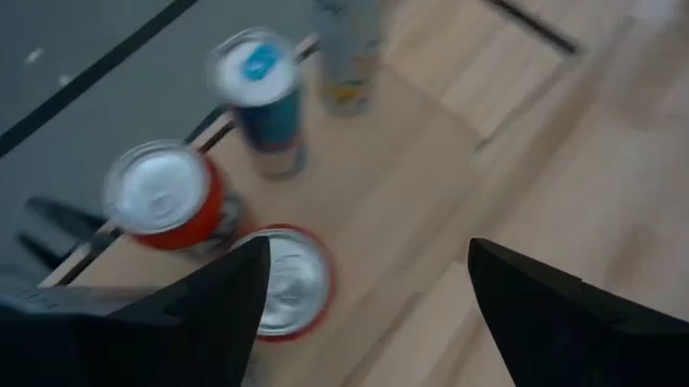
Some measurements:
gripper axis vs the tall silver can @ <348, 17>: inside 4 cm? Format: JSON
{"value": false}
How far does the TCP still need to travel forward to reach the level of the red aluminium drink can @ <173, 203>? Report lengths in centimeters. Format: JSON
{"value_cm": 7.8}
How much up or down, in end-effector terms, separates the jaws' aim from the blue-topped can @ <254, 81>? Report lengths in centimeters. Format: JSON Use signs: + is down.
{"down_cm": -5.0}
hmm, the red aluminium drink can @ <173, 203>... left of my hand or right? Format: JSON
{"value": "left"}
